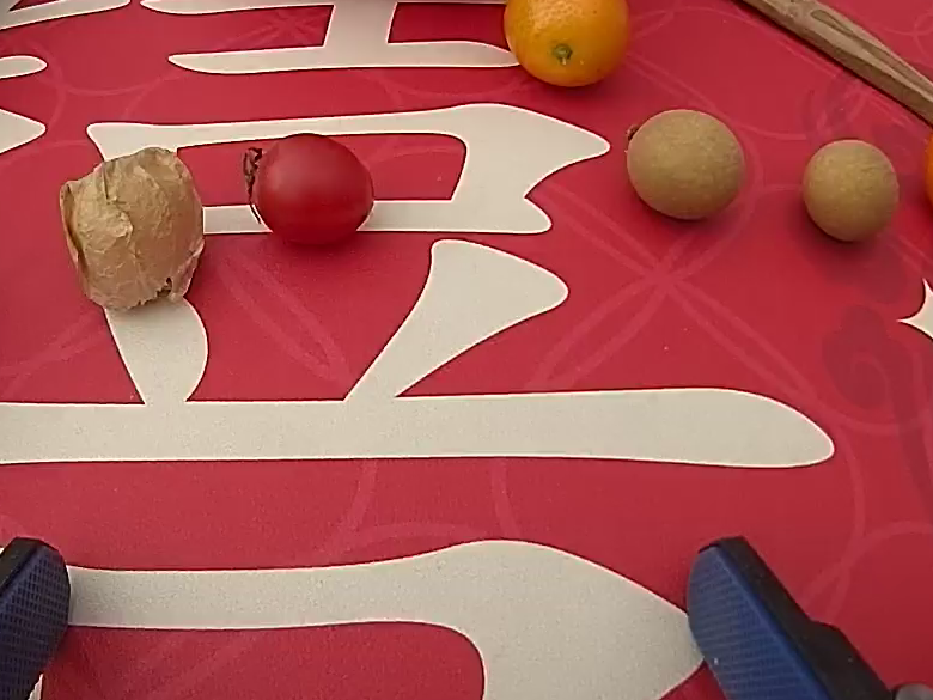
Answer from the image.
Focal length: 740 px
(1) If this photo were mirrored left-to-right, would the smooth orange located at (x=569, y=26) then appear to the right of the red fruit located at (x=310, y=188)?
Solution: No.
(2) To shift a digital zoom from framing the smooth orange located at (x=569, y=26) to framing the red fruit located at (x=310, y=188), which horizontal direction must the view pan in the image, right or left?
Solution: Left.
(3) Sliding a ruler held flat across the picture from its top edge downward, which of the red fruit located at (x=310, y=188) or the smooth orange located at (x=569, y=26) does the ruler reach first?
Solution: The smooth orange.
